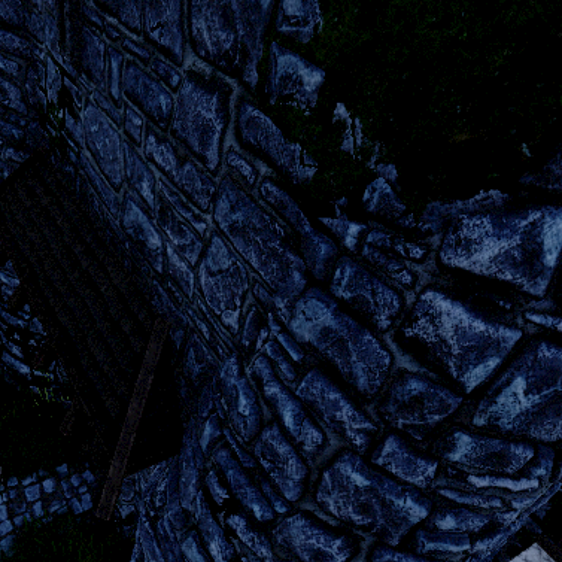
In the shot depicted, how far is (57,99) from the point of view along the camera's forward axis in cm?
702

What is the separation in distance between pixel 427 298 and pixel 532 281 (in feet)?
1.68

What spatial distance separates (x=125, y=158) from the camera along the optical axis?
5.54m

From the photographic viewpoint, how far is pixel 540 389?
8.16ft

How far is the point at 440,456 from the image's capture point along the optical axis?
2860mm

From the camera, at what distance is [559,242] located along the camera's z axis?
227 cm

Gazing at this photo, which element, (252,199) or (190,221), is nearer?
(252,199)

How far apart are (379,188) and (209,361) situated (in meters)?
2.87

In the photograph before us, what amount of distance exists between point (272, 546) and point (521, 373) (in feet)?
8.85

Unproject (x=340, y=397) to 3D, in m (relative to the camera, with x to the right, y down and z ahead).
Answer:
(0.40, 0.80, 3.22)

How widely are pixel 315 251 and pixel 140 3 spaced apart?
121 inches

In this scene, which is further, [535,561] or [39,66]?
[39,66]

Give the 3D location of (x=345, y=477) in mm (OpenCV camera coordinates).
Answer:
(445, 1389, 3271)

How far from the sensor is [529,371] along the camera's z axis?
8.08 ft

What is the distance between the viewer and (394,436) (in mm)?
3029

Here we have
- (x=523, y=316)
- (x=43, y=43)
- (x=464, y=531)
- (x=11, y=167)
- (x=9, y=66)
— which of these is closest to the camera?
(x=523, y=316)

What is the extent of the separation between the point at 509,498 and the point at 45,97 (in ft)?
26.1

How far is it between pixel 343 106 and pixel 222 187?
1.47m

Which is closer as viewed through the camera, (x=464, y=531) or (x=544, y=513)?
(x=464, y=531)

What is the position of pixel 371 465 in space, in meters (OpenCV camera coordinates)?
(0.62, 1.28, 3.22)

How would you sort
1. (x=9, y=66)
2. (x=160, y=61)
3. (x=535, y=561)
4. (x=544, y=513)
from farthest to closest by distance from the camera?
(x=9, y=66) > (x=544, y=513) > (x=535, y=561) > (x=160, y=61)

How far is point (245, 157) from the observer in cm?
375

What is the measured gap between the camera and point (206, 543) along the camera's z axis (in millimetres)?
4471
